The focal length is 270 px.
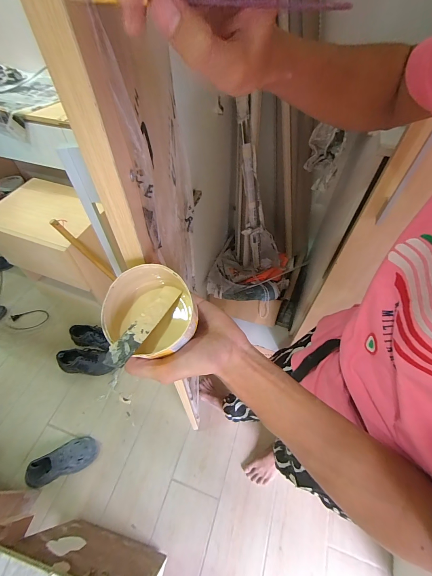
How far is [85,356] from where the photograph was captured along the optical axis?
49.45 inches

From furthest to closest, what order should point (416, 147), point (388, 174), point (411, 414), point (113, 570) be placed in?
point (113, 570) > point (388, 174) > point (416, 147) > point (411, 414)

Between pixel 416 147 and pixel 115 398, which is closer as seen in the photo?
pixel 416 147

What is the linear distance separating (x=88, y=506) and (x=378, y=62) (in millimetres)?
1455

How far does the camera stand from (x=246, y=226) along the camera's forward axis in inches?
43.92

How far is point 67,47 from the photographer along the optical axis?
138 millimetres

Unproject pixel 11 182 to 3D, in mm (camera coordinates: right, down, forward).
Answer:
(-1427, -731, 1839)

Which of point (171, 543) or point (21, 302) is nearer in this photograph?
point (171, 543)

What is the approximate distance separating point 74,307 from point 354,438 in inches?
58.75

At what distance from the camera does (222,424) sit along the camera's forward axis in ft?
3.942

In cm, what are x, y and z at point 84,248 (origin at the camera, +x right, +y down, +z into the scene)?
(-52.5, -15.4, 105.3)

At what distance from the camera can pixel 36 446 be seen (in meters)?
1.115

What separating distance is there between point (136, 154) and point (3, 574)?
0.715 meters

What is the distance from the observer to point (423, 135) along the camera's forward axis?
0.438m

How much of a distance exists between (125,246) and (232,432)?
3.799 ft

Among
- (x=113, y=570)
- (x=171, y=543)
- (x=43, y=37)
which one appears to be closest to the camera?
(x=43, y=37)

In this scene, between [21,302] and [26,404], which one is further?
[21,302]

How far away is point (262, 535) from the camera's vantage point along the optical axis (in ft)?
3.119

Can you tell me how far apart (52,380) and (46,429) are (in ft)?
0.706

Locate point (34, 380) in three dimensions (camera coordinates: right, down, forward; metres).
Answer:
(-0.874, 0.445, 1.269)

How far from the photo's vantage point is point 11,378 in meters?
1.272

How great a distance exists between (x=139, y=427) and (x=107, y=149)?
122.9 centimetres

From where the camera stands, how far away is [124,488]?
3.357ft
